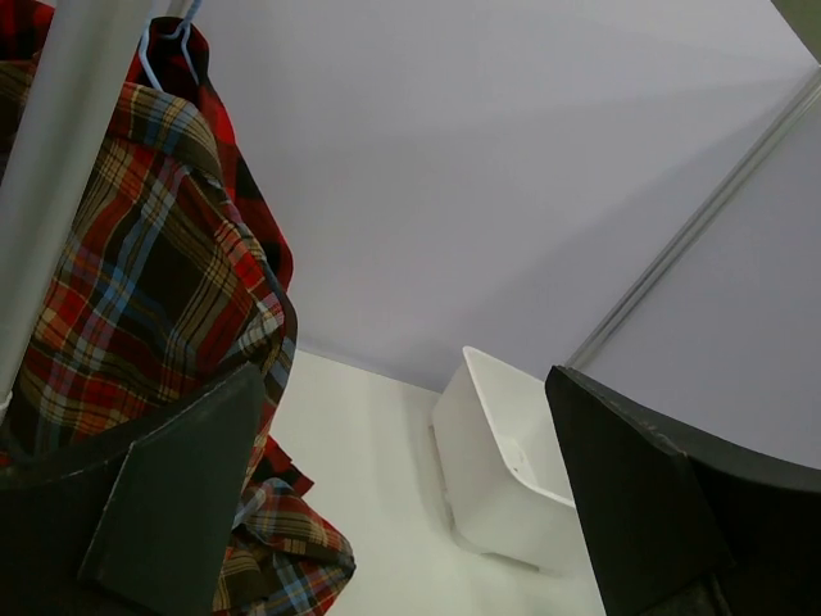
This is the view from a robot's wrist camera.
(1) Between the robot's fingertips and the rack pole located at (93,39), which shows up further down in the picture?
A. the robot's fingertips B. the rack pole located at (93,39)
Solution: A
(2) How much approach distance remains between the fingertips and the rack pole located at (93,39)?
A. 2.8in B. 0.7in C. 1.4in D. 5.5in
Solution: A
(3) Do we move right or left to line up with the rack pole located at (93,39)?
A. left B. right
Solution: A
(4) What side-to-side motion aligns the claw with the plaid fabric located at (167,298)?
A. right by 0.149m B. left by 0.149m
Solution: B
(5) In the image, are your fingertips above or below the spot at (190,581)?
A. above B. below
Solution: A
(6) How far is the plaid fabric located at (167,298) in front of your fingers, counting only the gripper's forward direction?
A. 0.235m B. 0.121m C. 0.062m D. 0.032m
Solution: B
